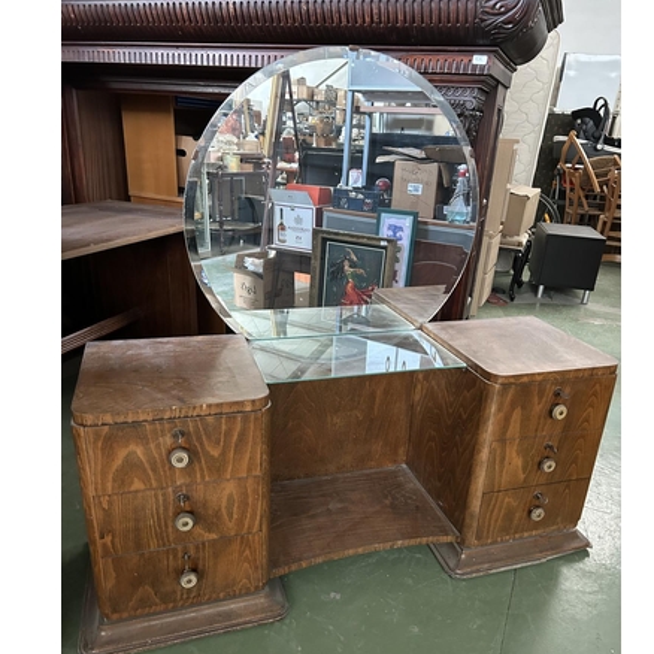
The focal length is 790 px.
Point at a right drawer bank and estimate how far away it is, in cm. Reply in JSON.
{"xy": [514, 442], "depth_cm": 183.2}
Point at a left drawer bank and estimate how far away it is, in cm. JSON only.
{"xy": [173, 491], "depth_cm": 158.2}
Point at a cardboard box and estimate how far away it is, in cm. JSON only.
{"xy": [500, 182], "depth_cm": 361.9}
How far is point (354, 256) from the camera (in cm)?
188.0
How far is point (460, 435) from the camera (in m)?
1.899
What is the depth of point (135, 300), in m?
2.842
